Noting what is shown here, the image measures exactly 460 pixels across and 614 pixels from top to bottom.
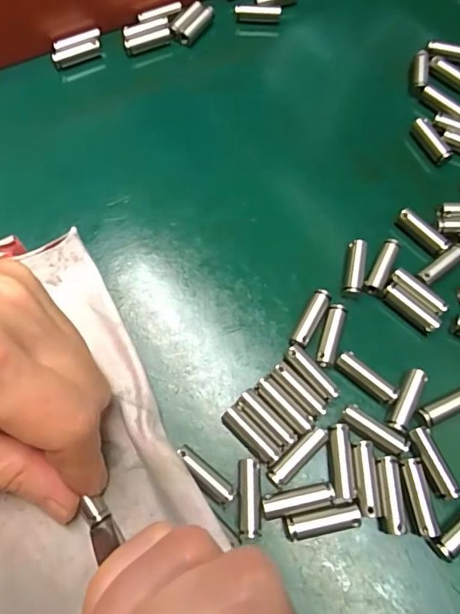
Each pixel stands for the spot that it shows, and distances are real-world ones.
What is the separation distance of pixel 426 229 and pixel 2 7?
221 millimetres

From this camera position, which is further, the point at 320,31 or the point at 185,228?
the point at 185,228

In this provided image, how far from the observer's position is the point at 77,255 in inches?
7.44

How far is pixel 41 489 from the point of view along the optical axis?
143 mm

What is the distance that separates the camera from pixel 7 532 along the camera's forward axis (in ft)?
0.491

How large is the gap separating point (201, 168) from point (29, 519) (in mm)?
417

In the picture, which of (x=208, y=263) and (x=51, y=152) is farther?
(x=208, y=263)

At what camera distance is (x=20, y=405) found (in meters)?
0.116

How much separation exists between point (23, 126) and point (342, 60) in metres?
0.278

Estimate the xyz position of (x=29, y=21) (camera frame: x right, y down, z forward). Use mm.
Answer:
(-99, -141, 222)

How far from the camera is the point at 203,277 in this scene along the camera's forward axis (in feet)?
1.800

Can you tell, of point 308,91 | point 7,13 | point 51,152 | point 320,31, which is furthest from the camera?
point 308,91

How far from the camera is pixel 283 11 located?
0.828 feet

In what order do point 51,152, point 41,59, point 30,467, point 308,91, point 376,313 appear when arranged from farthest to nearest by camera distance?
point 308,91, point 51,152, point 41,59, point 376,313, point 30,467

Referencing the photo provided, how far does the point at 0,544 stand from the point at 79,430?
59 mm

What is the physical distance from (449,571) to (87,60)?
0.380 m

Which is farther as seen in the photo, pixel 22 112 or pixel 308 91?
pixel 308 91

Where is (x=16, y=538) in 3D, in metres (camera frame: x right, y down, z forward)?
(-0.070, 0.076, 0.149)

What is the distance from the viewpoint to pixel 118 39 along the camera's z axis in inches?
9.80

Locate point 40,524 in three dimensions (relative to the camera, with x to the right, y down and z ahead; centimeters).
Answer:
(-6.3, 7.3, 15.3)

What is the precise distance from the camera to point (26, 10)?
0.217m

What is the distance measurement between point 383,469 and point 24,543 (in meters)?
0.122

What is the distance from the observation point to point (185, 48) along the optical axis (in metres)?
0.244
